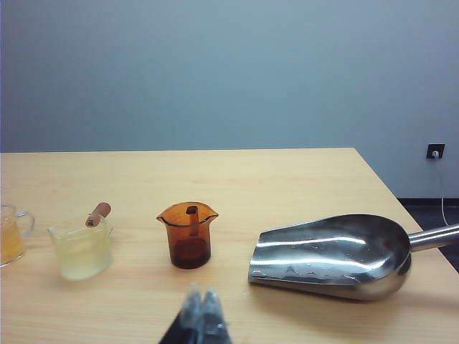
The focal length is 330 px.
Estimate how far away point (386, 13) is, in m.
1.600
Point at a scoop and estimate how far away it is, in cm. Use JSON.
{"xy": [353, 256], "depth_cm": 36.1}
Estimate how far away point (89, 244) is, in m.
0.374
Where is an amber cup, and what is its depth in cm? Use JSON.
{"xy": [191, 226], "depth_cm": 36.3}
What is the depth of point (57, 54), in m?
1.767
